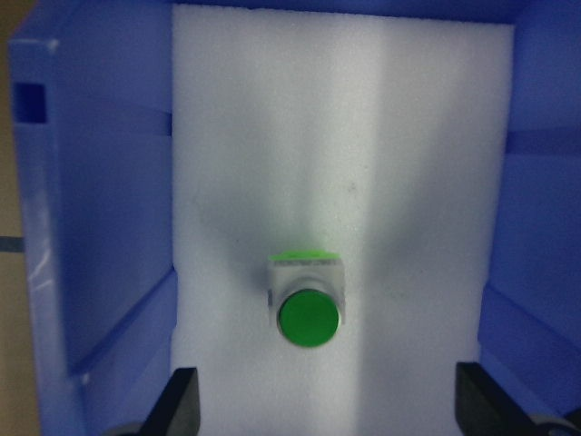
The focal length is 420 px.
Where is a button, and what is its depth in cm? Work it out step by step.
Location: (307, 304)
Endpoints: (278, 318), (339, 318)
Size in pixels = 339 - 278 = 61 px
Actual size ≈ 2.7 cm
Depth = focal length * actual size / size in pixels = 420 * 2.7 / 61 = 18.6 cm
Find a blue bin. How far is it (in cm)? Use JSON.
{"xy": [100, 227], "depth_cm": 15.5}
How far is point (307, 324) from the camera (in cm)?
18.6
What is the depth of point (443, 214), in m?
0.247
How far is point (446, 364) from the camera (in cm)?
26.0
